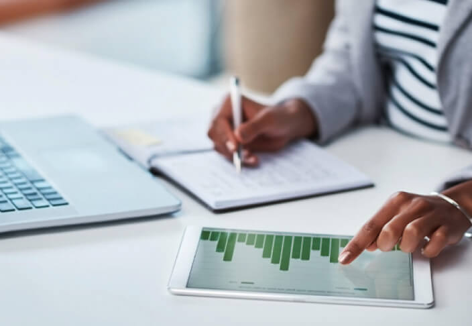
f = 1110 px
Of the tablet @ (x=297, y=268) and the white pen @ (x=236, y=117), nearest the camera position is the tablet.
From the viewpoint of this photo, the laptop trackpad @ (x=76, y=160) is 113 cm away.
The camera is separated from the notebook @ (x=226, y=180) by 110 cm.
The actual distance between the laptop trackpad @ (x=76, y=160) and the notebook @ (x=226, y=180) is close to 16 cm.
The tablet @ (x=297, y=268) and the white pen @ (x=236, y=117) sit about 29 cm from each other.
